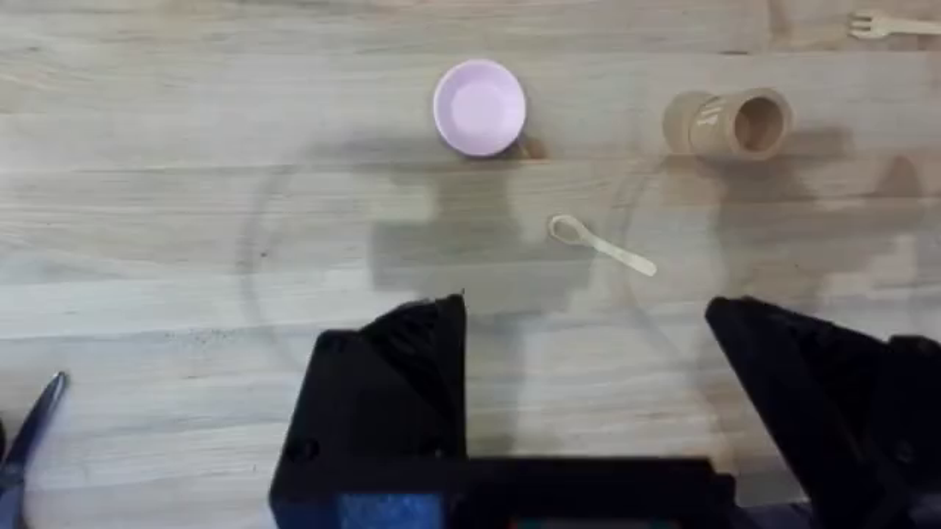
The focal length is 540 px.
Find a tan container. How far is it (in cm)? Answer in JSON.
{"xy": [730, 125], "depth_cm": 42.9}
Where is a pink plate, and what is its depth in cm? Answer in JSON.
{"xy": [478, 103], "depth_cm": 45.5}
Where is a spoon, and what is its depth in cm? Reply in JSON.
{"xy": [577, 235], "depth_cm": 48.7}
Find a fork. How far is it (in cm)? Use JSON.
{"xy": [874, 24], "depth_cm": 48.6}
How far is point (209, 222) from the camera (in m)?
0.448
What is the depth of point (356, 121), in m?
0.451
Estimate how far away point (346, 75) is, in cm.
44.5
